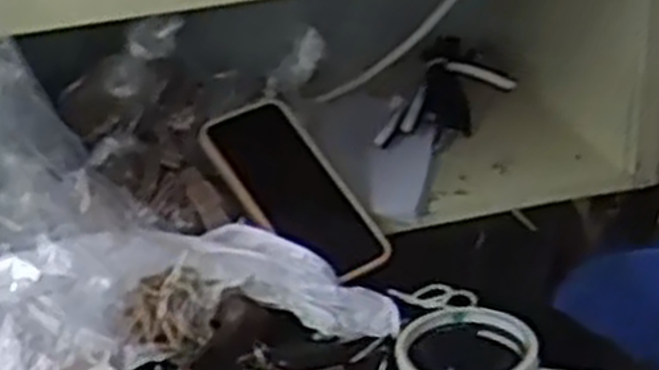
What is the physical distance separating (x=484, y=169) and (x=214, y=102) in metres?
0.234

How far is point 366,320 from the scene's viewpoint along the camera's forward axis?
720 mm

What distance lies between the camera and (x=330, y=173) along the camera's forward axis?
836 millimetres

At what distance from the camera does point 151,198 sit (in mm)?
766

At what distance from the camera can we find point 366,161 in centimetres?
91.7

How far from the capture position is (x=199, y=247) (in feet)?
2.405

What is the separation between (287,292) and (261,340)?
47mm

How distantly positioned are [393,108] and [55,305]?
41.1 centimetres

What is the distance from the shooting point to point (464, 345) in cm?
69.5

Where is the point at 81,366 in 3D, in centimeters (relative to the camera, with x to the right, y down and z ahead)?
(-15.7, 11.6, 65.1)

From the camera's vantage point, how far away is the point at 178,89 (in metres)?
0.955

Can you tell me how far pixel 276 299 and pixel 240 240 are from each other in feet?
0.169

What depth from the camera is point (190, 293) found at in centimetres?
69.7

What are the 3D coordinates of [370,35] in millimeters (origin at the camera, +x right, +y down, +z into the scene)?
(33, -126, 898)

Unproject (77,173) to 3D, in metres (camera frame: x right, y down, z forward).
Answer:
(-0.162, -0.008, 0.661)

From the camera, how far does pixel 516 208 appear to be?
84.2cm

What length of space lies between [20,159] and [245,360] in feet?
0.626
